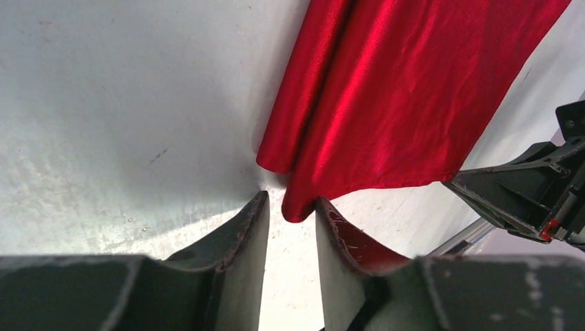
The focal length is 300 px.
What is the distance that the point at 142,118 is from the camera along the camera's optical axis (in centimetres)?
9.7

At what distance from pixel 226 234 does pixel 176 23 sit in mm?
66

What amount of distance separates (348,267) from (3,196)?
0.099 meters

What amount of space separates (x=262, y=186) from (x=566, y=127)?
0.344m

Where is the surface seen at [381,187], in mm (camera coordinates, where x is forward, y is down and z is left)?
(222, 16, -66)

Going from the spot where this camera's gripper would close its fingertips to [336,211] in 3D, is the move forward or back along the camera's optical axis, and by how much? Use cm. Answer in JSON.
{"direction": "back", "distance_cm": 3.1}

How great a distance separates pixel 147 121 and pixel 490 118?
0.299 metres

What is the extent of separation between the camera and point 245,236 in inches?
3.57

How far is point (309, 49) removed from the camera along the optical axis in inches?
4.62

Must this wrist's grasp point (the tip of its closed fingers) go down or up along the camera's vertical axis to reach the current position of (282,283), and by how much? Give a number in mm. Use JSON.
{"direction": "down", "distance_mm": 67}

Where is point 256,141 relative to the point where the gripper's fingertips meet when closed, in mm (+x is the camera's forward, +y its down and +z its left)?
(-19, -29, 15)

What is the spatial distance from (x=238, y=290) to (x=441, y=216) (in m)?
0.368

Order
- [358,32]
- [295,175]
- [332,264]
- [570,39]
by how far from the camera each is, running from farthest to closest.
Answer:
[570,39], [295,175], [358,32], [332,264]

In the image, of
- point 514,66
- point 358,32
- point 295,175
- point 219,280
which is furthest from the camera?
point 514,66

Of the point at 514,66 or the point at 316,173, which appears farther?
the point at 514,66

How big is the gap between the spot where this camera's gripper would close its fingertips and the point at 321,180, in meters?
0.023

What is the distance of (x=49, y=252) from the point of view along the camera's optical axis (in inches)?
4.01

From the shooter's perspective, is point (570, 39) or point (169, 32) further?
point (570, 39)

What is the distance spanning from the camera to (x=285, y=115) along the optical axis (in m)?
0.127

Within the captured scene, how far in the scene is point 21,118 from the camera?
78 mm

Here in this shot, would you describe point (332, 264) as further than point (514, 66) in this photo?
No

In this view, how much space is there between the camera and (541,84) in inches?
13.11

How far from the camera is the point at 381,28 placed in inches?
5.21

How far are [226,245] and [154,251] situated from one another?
63mm

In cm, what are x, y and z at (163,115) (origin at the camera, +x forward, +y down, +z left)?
(10.1, -1.8, 4.4)

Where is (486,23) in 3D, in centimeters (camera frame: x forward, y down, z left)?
(19.4, -9.5, -12.7)

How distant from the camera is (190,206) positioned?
0.128 meters
